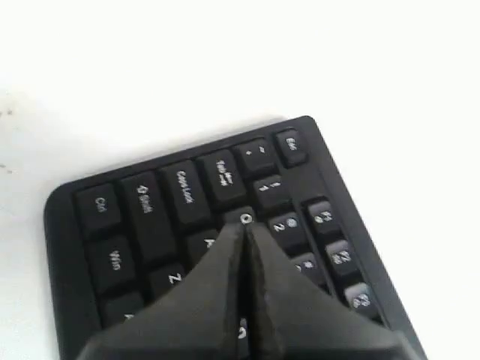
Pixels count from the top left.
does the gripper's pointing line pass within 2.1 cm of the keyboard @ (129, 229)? No
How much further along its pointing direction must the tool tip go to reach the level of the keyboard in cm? 4.2 cm
